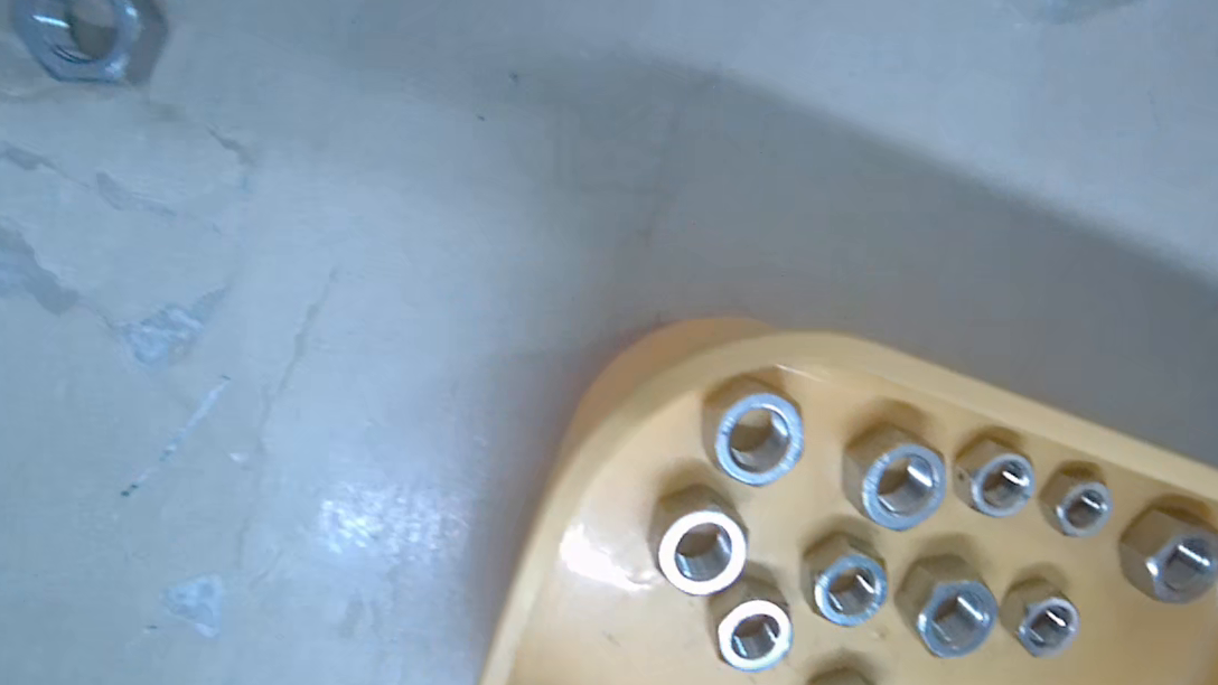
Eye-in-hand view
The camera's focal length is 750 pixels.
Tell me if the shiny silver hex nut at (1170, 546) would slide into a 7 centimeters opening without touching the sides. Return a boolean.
True
